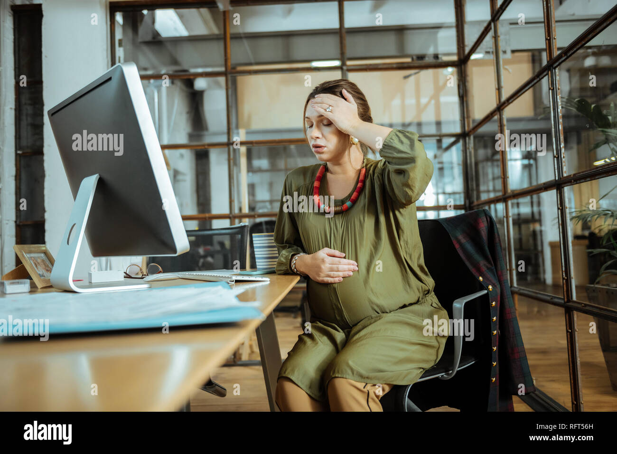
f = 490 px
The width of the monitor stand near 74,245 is 0.8 ft.
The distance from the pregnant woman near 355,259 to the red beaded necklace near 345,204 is 0.6 ft.
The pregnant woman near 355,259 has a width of 1.5 ft.
